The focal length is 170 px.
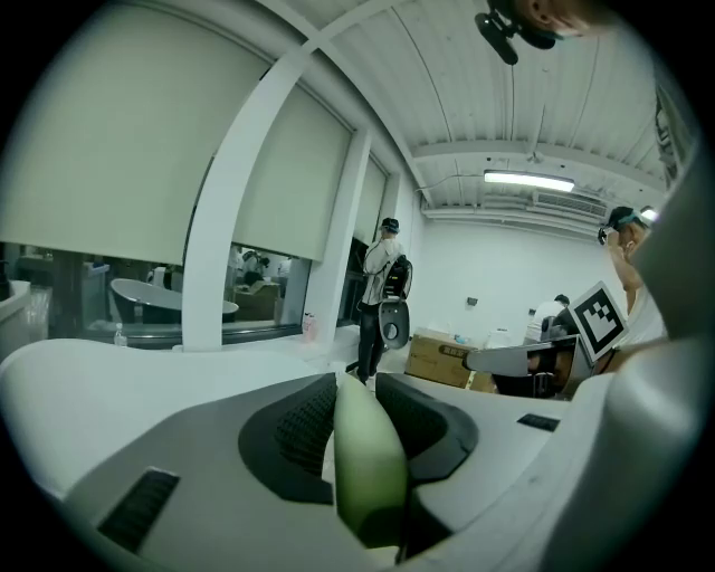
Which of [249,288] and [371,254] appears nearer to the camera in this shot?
[249,288]

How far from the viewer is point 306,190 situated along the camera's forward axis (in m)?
1.184

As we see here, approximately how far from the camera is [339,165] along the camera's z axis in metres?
1.381

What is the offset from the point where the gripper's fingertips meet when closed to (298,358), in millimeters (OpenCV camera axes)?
(-449, 490, 1081)

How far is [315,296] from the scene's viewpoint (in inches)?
58.98

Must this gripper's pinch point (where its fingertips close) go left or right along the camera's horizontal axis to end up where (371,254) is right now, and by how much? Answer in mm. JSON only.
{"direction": "right", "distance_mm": 127}

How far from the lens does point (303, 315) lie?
5.266 feet

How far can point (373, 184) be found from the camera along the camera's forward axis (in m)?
1.887

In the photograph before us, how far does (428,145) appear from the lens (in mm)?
1670

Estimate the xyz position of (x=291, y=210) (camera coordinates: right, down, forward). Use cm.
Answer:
(-47.8, -55.5, 112.0)

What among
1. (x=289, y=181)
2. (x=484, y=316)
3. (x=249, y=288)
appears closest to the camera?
(x=289, y=181)

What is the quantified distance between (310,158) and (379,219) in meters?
1.206

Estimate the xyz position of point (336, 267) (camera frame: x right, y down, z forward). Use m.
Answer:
(-0.167, -0.161, 1.391)

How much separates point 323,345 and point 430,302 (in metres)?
2.424

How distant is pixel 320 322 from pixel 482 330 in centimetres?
288.6

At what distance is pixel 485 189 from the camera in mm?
2173

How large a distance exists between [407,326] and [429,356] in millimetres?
618

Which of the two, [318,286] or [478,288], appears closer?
[318,286]

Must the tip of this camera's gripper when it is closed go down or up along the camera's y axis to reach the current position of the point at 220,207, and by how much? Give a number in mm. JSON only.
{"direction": "up", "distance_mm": 444}

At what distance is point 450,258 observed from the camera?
116.80 inches

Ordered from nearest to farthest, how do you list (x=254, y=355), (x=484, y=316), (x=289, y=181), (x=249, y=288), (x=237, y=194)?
1. (x=237, y=194)
2. (x=254, y=355)
3. (x=289, y=181)
4. (x=249, y=288)
5. (x=484, y=316)

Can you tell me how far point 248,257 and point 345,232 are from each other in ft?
2.598

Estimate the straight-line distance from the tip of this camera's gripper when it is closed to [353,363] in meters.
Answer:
1.925

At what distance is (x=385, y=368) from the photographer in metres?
2.004

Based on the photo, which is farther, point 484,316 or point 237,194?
point 484,316

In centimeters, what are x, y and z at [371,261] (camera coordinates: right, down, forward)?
(13.2, -22.6, 151.6)

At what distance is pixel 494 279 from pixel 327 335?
118.66 inches
